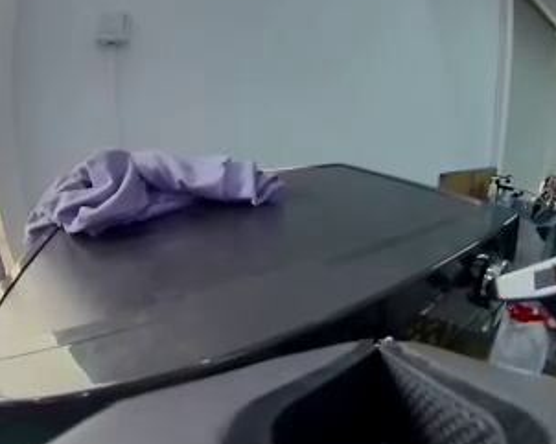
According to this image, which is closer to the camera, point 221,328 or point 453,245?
point 221,328

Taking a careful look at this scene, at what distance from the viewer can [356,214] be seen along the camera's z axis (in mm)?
338

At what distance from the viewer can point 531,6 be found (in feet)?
4.200

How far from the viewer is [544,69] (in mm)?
1551

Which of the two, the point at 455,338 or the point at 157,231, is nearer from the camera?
the point at 455,338

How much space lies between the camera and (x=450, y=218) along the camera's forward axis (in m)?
0.287

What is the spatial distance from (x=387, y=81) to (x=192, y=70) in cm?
70.8

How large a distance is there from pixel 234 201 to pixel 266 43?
631 mm

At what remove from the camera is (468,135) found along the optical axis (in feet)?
4.029

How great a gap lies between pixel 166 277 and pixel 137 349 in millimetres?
84

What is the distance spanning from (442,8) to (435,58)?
0.854 feet

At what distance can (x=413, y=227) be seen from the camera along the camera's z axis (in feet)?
0.913

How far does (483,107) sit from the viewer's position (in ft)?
3.984

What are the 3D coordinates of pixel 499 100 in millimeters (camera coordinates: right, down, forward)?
(1301, -766, 1230)

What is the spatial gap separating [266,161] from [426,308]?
2.528 feet

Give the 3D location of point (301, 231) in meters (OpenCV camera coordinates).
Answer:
(0.024, 0.010, 0.303)

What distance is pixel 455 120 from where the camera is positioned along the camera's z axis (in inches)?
45.63

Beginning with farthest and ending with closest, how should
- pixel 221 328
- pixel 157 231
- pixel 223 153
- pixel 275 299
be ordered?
pixel 223 153 → pixel 157 231 → pixel 275 299 → pixel 221 328

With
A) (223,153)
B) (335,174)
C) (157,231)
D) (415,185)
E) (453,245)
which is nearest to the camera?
(453,245)

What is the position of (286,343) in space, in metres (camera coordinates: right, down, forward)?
(0.002, 0.069, 0.155)

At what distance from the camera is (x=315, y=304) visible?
17.9 centimetres

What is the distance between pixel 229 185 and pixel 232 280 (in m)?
0.208

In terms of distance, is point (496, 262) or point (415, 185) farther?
point (415, 185)
